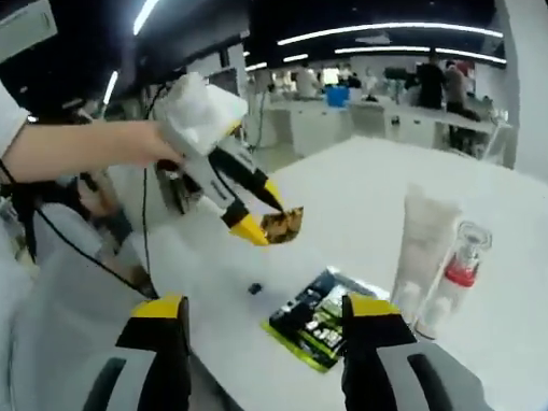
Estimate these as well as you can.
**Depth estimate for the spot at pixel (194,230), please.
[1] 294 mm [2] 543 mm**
2

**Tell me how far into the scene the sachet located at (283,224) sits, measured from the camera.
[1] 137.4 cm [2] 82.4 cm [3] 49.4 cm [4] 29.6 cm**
4

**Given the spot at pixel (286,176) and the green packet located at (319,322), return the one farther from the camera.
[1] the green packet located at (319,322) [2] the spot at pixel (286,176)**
2

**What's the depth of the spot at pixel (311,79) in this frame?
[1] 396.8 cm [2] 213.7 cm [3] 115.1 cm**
1

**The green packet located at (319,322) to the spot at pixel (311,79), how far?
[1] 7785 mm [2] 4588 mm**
2

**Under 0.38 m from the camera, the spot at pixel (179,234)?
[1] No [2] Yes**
1

